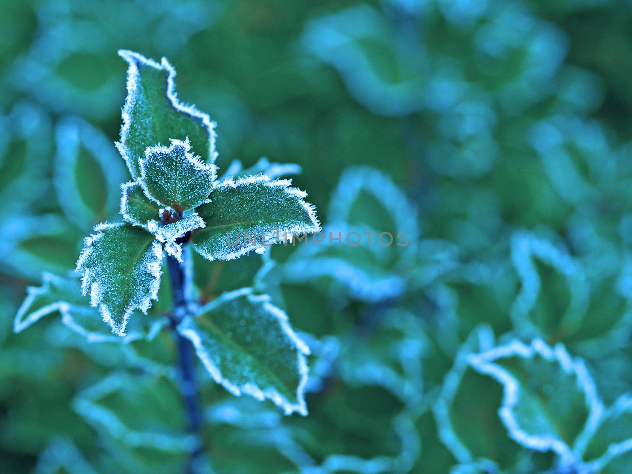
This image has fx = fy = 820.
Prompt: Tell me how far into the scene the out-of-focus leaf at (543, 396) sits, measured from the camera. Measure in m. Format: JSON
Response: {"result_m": 0.218}

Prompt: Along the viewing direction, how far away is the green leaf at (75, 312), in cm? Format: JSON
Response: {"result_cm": 17.8}

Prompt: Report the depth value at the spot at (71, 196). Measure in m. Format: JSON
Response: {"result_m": 0.253}

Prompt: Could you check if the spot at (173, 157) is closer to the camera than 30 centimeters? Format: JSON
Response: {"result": true}

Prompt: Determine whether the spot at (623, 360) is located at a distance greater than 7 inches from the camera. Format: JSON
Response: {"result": true}

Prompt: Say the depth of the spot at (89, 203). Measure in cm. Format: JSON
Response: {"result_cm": 25.4}

